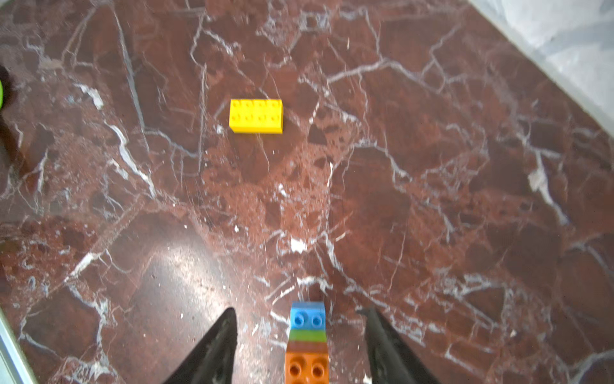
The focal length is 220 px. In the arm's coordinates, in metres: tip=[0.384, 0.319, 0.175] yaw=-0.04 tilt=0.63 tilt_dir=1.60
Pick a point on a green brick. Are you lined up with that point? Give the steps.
Green brick: pixel (299, 335)
Where the gripper would land if lowered vertically: (307, 264)
Error right in the picture ≈ -0.005 m
Error up in the picture ≈ -0.046 m
Picture right, in the arm's axes = (cos(yaw), sin(yaw)) = (cos(-0.04), sin(-0.04)) = (0.999, -0.040)
Picture up, in the arm's axes = (-sin(yaw), cos(yaw)) = (0.040, 0.999)
Move = error right × picture right + error up × picture up = -0.005 × (0.999, -0.040) + (-0.046) × (0.040, 0.999) = (-0.007, -0.046) m
Goal = tip + move = (0.384, 0.319) + (-0.007, -0.046) = (0.377, 0.273) m
Distance to move = √((-0.007)² + (-0.046)²) = 0.047 m
Lined up (within 0.02 m)? 0.047 ≥ 0.02, so no
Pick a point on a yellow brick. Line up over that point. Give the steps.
Yellow brick: pixel (256, 116)
Where the gripper would land if lowered vertically: (307, 264)
Error right in the picture ≈ -0.063 m
Error up in the picture ≈ 0.164 m
Picture right, in the arm's axes = (cos(yaw), sin(yaw)) = (cos(-0.04), sin(-0.04)) = (0.999, -0.040)
Picture up, in the arm's axes = (-sin(yaw), cos(yaw)) = (0.040, 0.999)
Move = error right × picture right + error up × picture up = -0.063 × (0.999, -0.040) + 0.164 × (0.040, 0.999) = (-0.056, 0.166) m
Goal = tip + move = (0.384, 0.319) + (-0.056, 0.166) = (0.328, 0.485) m
Distance to move = √((-0.056)² + 0.166²) = 0.175 m
Lined up to begin with (within 0.02 m)? 0.175 ≥ 0.02, so no
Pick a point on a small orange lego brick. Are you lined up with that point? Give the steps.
Small orange lego brick: pixel (305, 354)
Where the gripper would land if lowered vertically: (307, 264)
Error right in the picture ≈ 0.001 m
Error up in the picture ≈ -0.049 m
Picture right, in the arm's axes = (cos(yaw), sin(yaw)) = (cos(-0.04), sin(-0.04)) = (0.999, -0.040)
Picture up, in the arm's axes = (-sin(yaw), cos(yaw)) = (0.040, 0.999)
Move = error right × picture right + error up × picture up = 0.001 × (0.999, -0.040) + (-0.049) × (0.040, 0.999) = (-0.001, -0.049) m
Goal = tip + move = (0.384, 0.319) + (-0.001, -0.049) = (0.383, 0.270) m
Distance to move = √((-0.001)² + (-0.049)²) = 0.049 m
Lined up (within 0.02 m)? 0.049 ≥ 0.02, so no
